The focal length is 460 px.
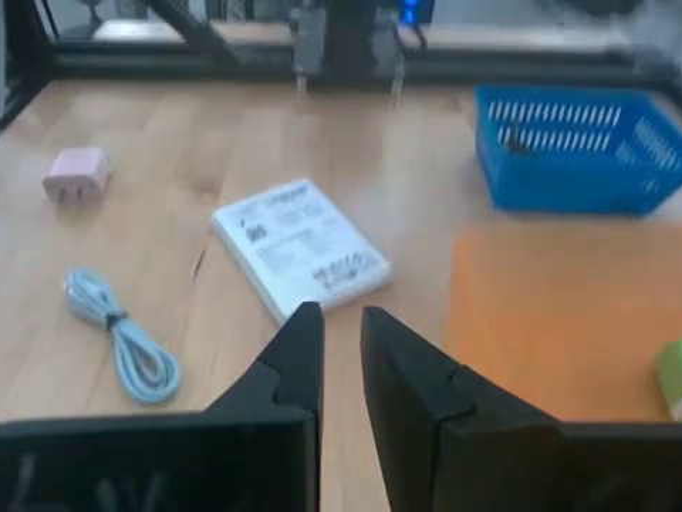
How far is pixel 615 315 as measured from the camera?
1.038 feet

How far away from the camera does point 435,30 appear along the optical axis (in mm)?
652

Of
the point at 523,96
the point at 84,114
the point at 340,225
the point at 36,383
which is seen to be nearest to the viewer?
the point at 36,383

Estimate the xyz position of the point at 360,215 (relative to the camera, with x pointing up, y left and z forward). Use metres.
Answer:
(0.032, -0.015, 0.372)

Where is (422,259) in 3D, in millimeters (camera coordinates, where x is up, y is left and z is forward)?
(-2, -59, 342)

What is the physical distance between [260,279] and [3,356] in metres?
0.16

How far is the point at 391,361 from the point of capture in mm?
79

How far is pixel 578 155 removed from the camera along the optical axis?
444 millimetres

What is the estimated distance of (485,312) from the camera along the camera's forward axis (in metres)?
0.31

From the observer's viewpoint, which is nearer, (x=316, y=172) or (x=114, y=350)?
(x=114, y=350)

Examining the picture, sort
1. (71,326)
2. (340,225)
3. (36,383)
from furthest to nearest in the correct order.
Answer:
1. (340,225)
2. (71,326)
3. (36,383)

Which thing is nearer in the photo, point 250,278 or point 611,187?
point 250,278

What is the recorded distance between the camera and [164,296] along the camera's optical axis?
0.991 ft

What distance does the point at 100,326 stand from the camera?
0.924ft

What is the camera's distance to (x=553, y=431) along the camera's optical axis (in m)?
0.04

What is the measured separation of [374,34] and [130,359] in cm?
42.6

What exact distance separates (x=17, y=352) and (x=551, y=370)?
1.047 feet

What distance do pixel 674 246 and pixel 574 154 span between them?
0.564 feet

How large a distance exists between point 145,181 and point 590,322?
354 mm

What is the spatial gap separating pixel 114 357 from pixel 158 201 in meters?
0.15

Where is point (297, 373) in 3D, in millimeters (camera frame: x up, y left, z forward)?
(-18, 7, 72)

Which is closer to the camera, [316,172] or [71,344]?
[71,344]

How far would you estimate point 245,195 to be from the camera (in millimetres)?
381
